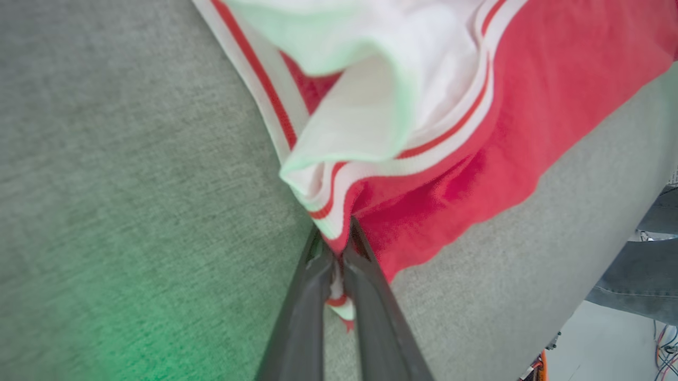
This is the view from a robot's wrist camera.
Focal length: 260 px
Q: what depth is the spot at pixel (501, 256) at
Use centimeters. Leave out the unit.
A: 13.9
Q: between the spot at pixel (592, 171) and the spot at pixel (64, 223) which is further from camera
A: spot at pixel (592, 171)
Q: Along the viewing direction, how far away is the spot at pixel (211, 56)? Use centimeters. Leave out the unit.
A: 8.9
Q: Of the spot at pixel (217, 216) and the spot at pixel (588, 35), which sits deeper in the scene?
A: spot at pixel (588, 35)
